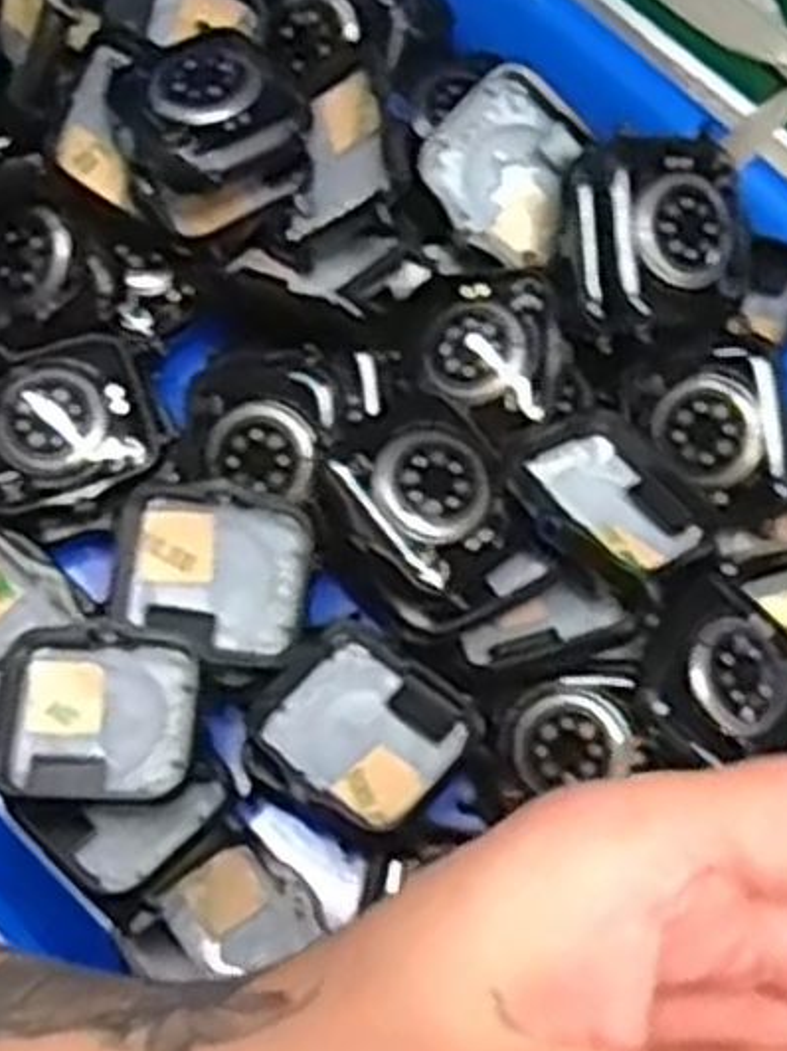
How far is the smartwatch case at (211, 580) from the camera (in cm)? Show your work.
Edges: (112, 579), (312, 579)
True span ≈ 4.4 cm
Apparent span = 312 - 112 = 200 px
Focal length ≈ 1420 px
Distance from the camera = focal length × true span / apparent span = 1420 × 4.4 / 200 = 31.2 cm
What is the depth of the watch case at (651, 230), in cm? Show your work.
Edges: (651, 136), (651, 347)
True span ≈ 4.8 cm
Apparent span = 347 - 136 = 211 px
Distance from the camera = focal length × true span / apparent span = 1420 × 4.8 / 211 = 32.3 cm
